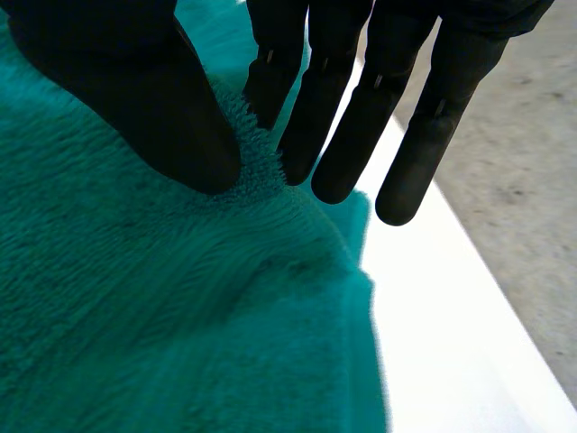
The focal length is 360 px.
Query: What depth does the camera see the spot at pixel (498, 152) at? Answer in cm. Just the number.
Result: 49.1
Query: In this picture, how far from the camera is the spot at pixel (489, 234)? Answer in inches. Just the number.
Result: 19.7
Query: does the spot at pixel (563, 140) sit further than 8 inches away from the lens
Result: yes
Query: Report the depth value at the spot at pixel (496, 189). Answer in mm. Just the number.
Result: 494
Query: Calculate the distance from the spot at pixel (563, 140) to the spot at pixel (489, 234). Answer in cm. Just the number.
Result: 14.9
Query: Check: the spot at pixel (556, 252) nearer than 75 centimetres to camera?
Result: yes
